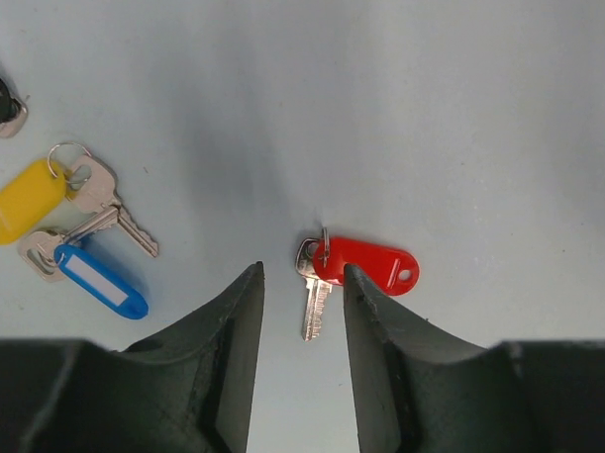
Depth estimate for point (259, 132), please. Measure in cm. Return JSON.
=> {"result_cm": 16.2}
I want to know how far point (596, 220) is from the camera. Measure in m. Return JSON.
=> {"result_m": 0.168}
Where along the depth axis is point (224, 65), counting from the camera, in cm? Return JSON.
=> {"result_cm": 15.5}
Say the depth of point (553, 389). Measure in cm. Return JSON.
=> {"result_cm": 3.2}
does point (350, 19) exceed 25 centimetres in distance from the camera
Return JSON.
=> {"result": false}
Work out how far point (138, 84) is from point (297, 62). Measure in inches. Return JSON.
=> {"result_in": 2.6}
